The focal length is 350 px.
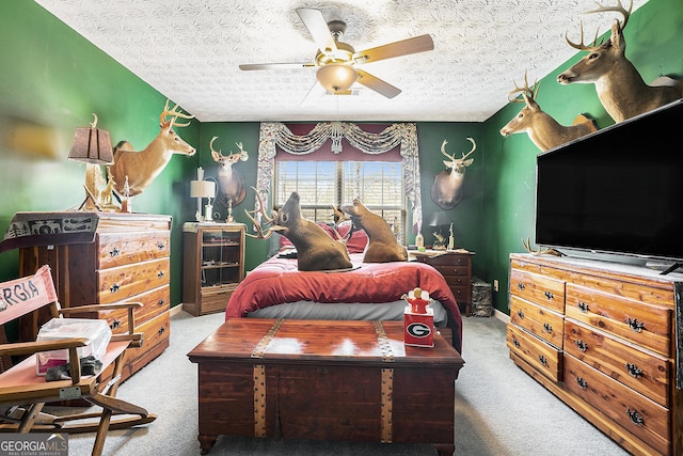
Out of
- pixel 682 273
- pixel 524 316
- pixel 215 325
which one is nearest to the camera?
pixel 682 273

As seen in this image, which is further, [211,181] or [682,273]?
[211,181]

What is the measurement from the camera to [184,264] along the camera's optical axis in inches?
181

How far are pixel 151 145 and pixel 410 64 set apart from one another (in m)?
2.56

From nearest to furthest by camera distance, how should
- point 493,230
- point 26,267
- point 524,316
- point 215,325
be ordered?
point 26,267 → point 524,316 → point 215,325 → point 493,230

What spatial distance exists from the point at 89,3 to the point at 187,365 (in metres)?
2.69

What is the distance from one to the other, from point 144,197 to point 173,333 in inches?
58.7

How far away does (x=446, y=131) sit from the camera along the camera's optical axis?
5.16 metres

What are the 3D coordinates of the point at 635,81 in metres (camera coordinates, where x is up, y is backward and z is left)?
(0.89, -2.16, -1.79)

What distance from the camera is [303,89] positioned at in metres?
3.96

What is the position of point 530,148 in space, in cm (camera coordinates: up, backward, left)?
(83, -374, -200)

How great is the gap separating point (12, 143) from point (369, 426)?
8.93 feet

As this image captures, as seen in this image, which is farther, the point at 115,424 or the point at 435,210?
the point at 435,210

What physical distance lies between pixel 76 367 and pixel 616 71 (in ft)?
10.5

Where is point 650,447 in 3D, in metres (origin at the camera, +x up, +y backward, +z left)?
(-1.02, -1.64, -1.43)

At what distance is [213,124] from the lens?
525cm

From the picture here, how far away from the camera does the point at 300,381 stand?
170 cm

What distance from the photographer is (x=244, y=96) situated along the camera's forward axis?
13.8 feet

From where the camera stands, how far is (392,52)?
2404 mm

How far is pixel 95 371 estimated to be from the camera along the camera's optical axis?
1511 millimetres

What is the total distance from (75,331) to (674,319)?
2.70m

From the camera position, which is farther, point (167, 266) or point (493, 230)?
point (493, 230)

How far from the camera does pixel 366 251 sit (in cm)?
313
